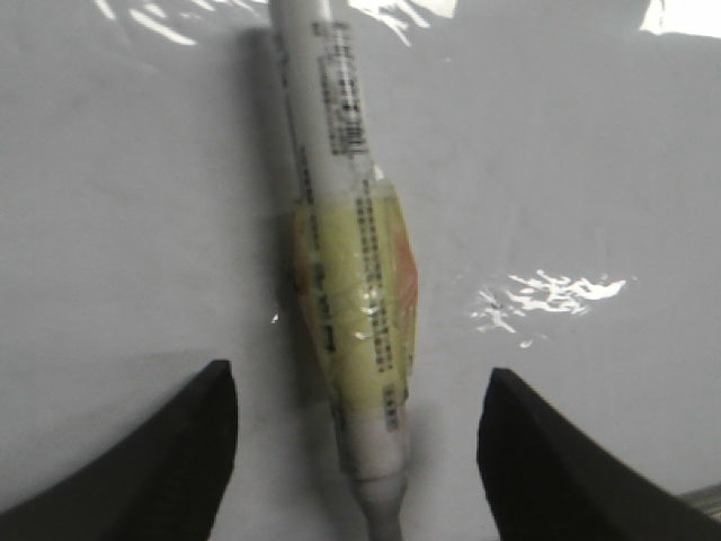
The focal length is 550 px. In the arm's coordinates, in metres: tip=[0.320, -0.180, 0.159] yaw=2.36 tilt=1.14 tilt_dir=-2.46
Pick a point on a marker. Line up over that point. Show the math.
Marker: pixel (350, 293)
Spot straight below the gripper: (359, 406)
Offset right in the image ≈ -0.009 m
Offset up in the image ≈ 0.008 m
Image right, in the arm's axes = (cos(yaw), sin(yaw)) = (cos(2.36), sin(2.36)) = (-0.710, 0.704)
Image up, in the arm's axes = (-sin(yaw), cos(yaw)) = (-0.704, -0.710)
Move = offset right · image right + offset up · image up = -0.009 · (-0.710, 0.704) + 0.008 · (-0.704, -0.710) = (0.001, -0.012) m
New position = tip + move = (0.320, -0.180) + (0.001, -0.012) = (0.321, -0.192) m
Distance to move = √(0.001² + (-0.012)²) = 0.012 m
Lined up before the move (within 0.02 m)? 0.012 < 0.02, so yes
